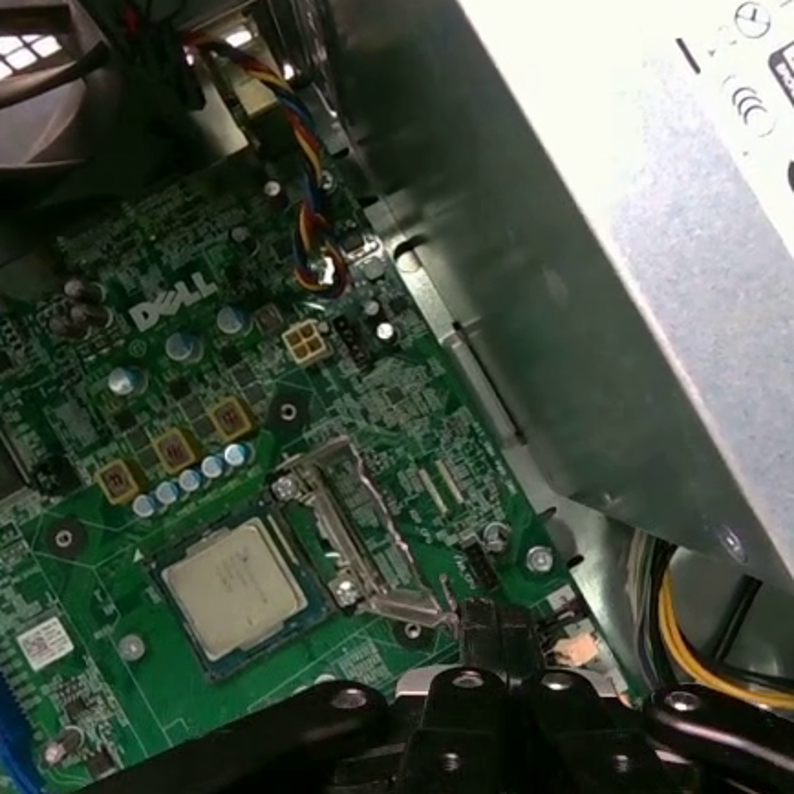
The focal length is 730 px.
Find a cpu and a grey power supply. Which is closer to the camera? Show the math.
Cpu: at (233, 584), depth ≈ 20.9 cm
Grey power supply: at (686, 225), depth ≈ 8.1 cm
Depths: 8.1 < 20.9
Closer: grey power supply
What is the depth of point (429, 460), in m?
0.221
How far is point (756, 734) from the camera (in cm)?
9.3
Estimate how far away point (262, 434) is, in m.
0.218
